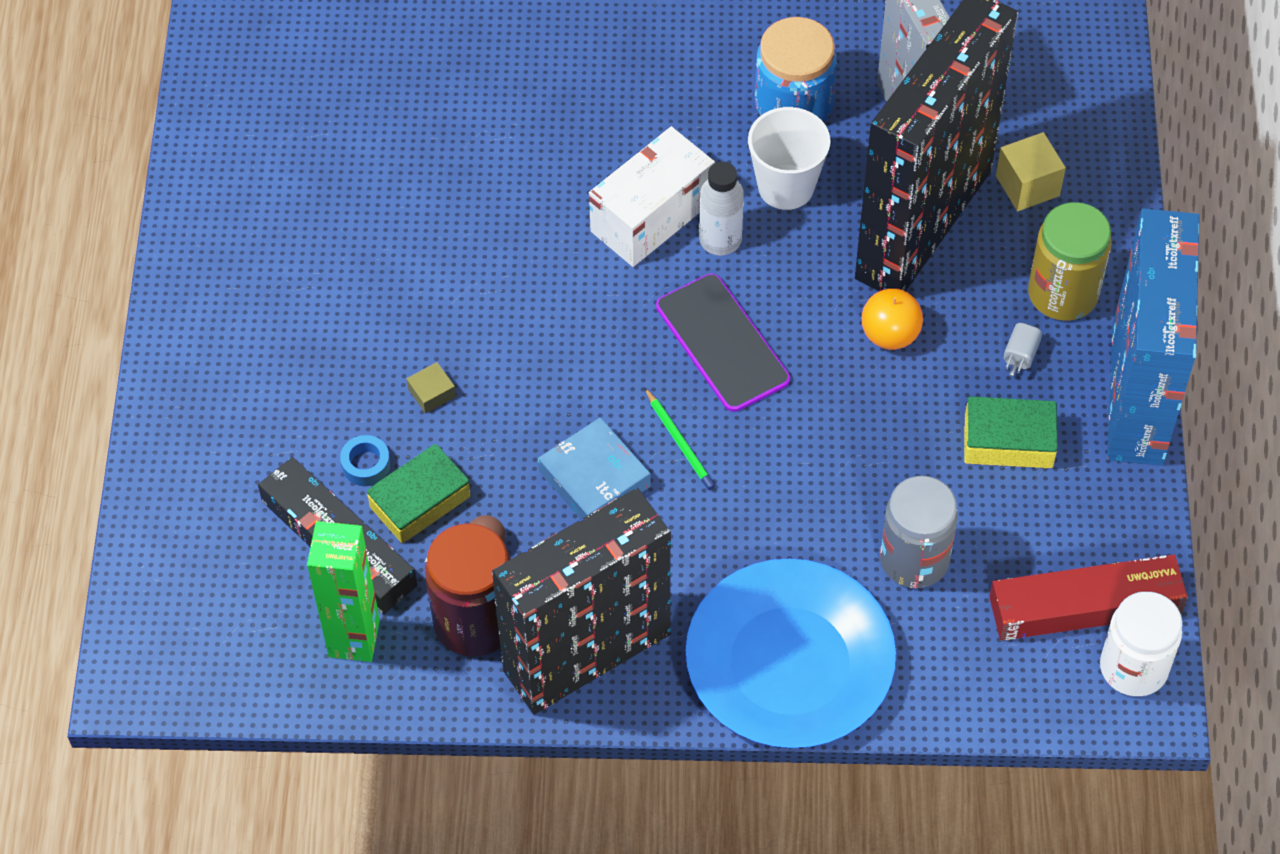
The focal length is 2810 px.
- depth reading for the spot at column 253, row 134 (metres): 3.08
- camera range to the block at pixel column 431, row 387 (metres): 2.89
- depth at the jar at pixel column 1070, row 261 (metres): 2.86
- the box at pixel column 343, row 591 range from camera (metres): 2.63
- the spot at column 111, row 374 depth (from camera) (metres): 3.84
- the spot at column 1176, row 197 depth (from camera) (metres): 3.86
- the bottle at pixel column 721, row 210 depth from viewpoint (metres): 2.93
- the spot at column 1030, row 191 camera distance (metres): 3.00
